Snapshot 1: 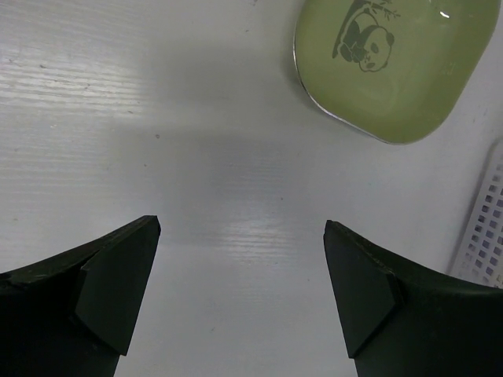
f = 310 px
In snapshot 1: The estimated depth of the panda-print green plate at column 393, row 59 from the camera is 247 mm.
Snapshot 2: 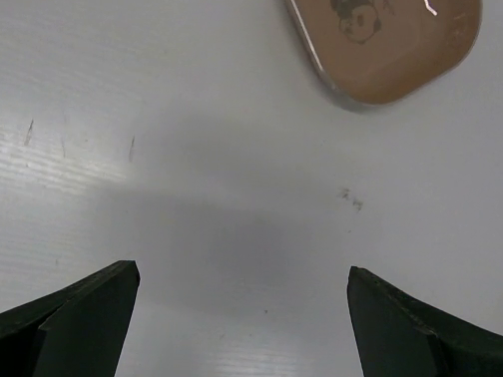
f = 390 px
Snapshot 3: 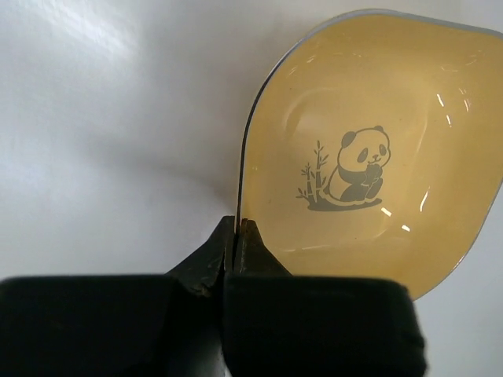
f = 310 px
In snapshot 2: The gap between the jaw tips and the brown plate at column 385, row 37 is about 256 mm.
